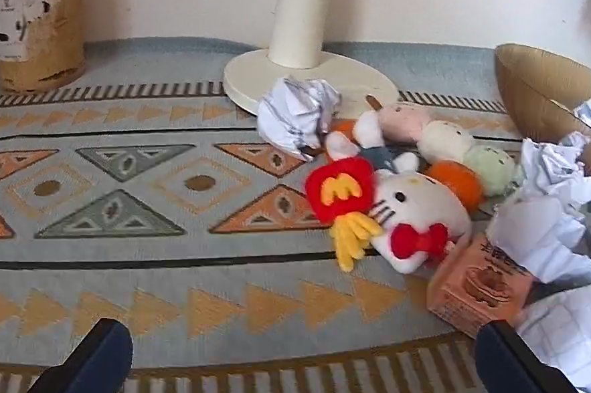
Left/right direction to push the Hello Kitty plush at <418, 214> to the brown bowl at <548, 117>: right.
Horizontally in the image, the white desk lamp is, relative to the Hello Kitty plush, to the left.
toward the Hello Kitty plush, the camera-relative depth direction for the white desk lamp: closer
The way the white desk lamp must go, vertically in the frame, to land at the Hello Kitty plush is down.
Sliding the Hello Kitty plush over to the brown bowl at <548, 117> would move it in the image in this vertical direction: up.
